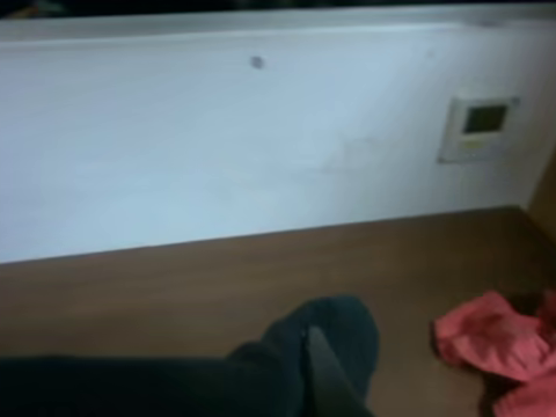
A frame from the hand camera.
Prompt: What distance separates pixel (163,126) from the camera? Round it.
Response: about 59 cm

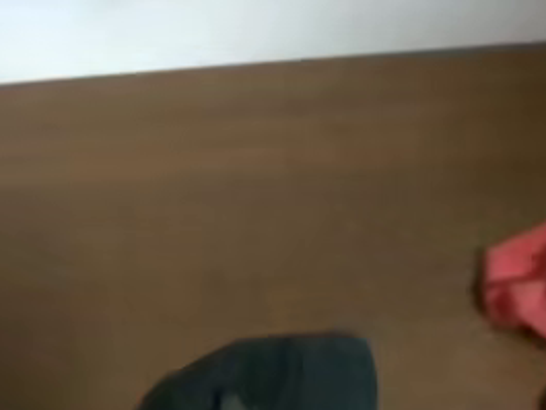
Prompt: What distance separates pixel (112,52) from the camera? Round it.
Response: about 69 cm

